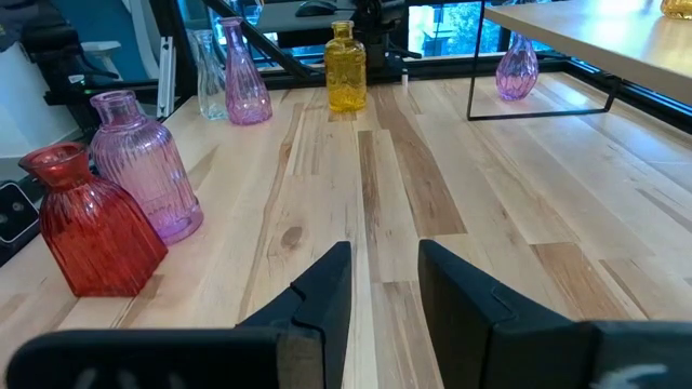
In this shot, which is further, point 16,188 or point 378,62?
point 378,62

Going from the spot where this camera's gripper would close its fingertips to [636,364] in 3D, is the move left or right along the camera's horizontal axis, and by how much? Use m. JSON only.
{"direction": "right", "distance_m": 0.019}

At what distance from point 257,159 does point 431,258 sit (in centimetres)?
38.4

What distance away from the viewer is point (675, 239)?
282 mm

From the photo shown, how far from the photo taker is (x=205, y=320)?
0.244 m

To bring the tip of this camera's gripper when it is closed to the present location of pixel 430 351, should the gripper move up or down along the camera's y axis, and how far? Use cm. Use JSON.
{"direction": "down", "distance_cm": 7.7}

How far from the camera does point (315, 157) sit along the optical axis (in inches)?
17.33

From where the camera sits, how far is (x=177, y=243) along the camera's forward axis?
12.41 inches

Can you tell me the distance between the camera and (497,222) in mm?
314

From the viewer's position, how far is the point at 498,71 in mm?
558

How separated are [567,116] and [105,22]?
1.864 meters

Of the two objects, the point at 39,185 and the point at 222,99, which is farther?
the point at 222,99

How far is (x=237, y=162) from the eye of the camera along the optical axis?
1.436 ft

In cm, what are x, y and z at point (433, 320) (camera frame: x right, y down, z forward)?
(2.1, 3.2, 9.0)

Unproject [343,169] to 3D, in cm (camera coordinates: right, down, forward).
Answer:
(-1.1, -3.2, 41.0)

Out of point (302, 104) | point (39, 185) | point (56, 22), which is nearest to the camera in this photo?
point (39, 185)

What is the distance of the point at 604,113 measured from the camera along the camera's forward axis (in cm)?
49.8

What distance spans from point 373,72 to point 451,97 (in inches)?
6.36

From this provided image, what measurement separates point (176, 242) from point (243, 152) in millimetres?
176

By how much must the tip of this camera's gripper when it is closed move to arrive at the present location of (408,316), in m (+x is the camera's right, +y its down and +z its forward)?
(0.027, 0.063, 0.129)

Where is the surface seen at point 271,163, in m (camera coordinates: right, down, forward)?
(-0.099, -0.040, 0.433)

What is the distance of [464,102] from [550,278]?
1.246 feet

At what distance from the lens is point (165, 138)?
290 millimetres

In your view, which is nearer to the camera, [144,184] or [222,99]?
[144,184]

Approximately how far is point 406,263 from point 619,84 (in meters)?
0.515

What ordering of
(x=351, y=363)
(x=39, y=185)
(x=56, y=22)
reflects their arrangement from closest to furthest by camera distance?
(x=351, y=363) < (x=39, y=185) < (x=56, y=22)

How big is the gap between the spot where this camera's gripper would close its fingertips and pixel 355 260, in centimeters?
17.9
